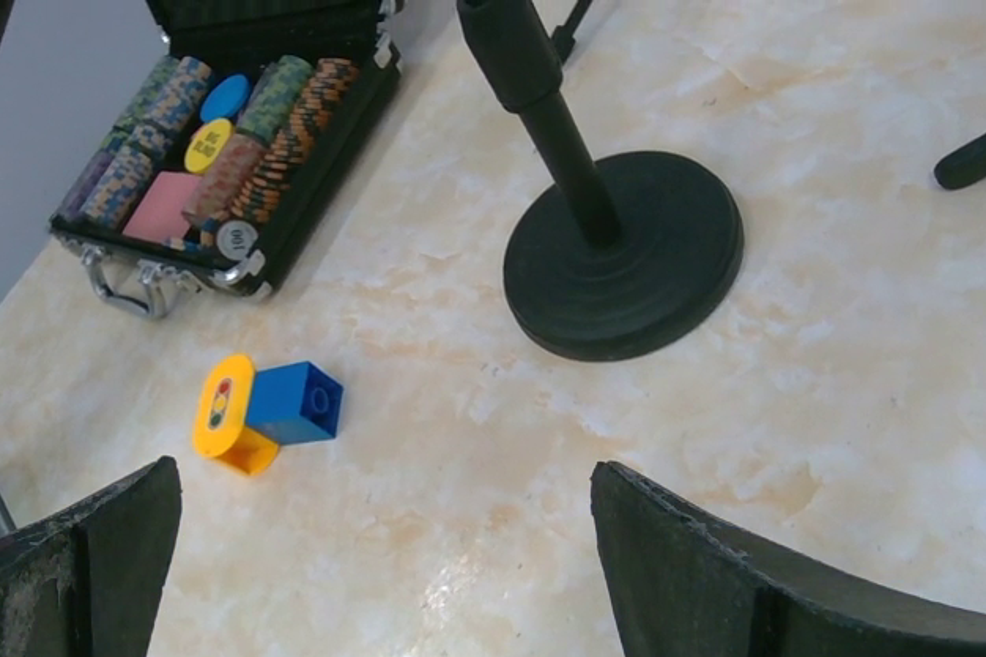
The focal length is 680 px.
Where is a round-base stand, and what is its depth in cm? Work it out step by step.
Location: (610, 300)
Opposite edges: (515, 319), (731, 197)
Size in pixels = √((731 - 515)² + (319 - 197)²) = 248 px
Real size ≈ 10.6 cm
Distance = focal length · real size / size in pixels = 680 · 10.6 / 248 = 29.1 cm
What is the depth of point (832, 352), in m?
0.258
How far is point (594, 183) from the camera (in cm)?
28.2
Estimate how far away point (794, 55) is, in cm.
32.7
